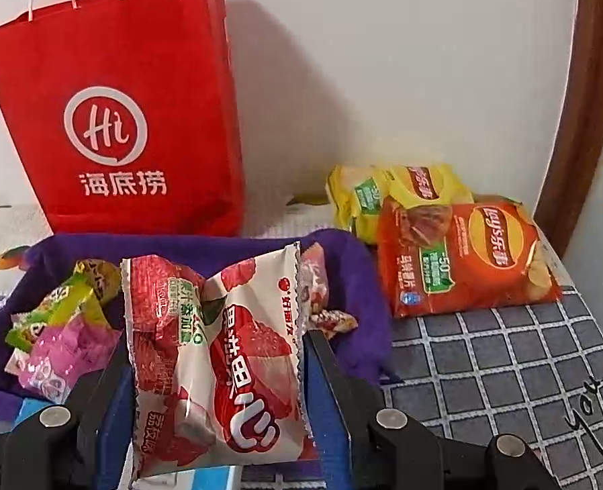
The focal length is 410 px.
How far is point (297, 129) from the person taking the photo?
19.15 inches

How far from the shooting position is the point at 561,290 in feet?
1.220

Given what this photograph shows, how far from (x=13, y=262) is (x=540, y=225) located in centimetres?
76.6

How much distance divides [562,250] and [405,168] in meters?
0.343

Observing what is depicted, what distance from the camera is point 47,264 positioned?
0.373 m

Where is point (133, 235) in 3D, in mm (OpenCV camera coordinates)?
(-171, -10, 397)

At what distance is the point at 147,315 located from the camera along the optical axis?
10.1 centimetres

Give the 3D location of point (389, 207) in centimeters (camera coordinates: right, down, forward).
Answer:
(8.7, -3.6, 39.8)

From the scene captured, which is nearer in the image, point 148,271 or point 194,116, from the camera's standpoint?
point 148,271

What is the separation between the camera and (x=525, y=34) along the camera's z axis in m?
0.422

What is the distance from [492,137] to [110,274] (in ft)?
1.655

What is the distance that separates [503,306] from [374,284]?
14.7cm

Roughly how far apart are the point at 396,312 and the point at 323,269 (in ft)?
0.244

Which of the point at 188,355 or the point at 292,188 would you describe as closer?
the point at 188,355

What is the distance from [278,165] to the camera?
51.5cm

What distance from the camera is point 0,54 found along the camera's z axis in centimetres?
26.9

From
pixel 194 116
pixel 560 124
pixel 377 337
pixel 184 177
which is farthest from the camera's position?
pixel 560 124

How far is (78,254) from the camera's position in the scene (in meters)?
0.393

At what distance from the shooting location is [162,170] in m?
0.370

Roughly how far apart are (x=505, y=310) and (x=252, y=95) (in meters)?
0.361

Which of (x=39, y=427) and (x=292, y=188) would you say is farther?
(x=292, y=188)

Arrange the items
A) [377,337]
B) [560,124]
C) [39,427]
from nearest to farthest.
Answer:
1. [39,427]
2. [377,337]
3. [560,124]

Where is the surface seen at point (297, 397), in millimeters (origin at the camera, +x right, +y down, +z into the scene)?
(0, 39, 102)
